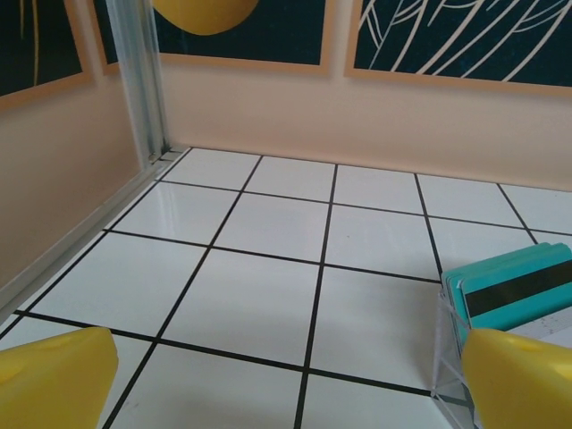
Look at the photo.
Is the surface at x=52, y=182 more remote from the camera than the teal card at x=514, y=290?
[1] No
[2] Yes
[2] Yes
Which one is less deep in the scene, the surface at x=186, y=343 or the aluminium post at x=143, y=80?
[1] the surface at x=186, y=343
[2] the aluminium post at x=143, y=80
[1] the surface at x=186, y=343
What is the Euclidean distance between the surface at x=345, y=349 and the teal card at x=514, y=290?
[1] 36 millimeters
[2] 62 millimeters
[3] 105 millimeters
[3] 105 millimeters
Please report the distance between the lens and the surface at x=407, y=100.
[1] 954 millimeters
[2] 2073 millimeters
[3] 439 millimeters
[3] 439 millimeters
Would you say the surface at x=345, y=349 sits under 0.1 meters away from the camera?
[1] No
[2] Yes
[1] No
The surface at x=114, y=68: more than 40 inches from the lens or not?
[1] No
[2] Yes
[1] No
